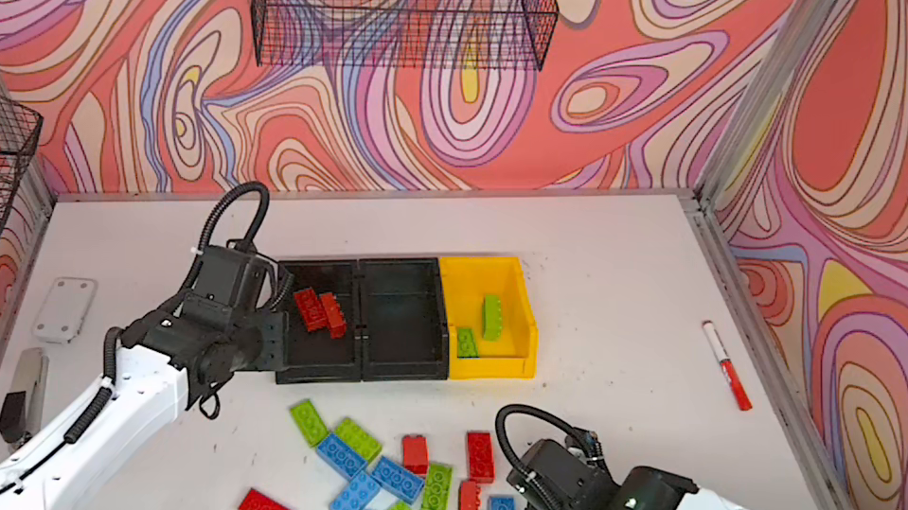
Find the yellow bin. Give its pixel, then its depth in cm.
(466, 291), 111.2 cm
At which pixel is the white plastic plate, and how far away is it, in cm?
(68, 303), 107.3 cm
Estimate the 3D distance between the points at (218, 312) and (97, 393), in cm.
15.5
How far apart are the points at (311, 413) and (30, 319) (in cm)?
46.4
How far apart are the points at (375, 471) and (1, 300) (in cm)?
68.2
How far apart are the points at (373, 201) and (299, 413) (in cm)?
47.1
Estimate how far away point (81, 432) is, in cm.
48.8
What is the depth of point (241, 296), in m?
0.67
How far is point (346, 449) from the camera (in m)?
0.91
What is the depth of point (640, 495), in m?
0.61
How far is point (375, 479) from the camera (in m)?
0.89
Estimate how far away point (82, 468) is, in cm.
47.0
